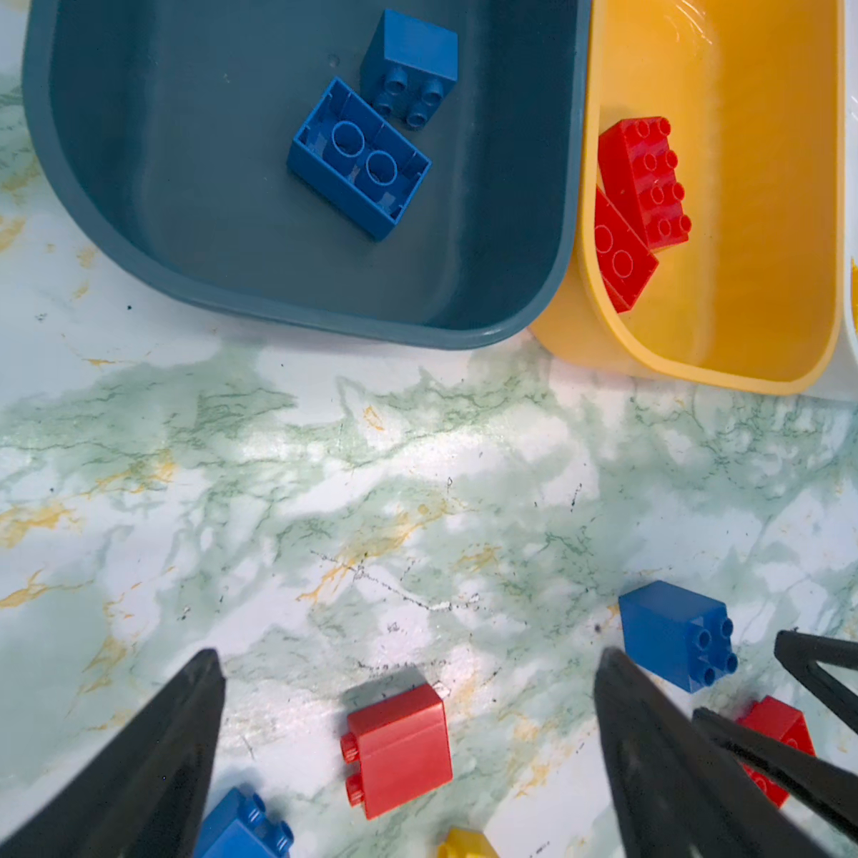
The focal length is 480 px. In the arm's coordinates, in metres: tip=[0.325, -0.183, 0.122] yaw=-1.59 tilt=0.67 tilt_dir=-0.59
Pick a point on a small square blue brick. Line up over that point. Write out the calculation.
Small square blue brick: at (407, 73)
Going straight down, the gripper lands at: (292, 554)
Gap right in the picture ≈ 0.035 m
Gap up in the picture ≈ 0.179 m
Picture right, in the arm's axes = (cos(yaw), sin(yaw)) = (cos(-1.59), sin(-1.59)) = (-0.019, -1.000)
Picture up, in the arm's axes = (-sin(yaw), cos(yaw)) = (1.000, -0.019)
Move = gap right · picture right + gap up · picture up = 0.035 · (-0.019, -1.000) + 0.179 · (1.000, -0.019) = (0.178, -0.038) m
Goal = tip + move = (0.325, -0.183) + (0.178, -0.038) = (0.503, -0.221) m
Distance to move = √(0.178² + (-0.038)²) = 0.182 m
Lined up before the move (within 0.02 m)? 0.182 ≥ 0.02, so no
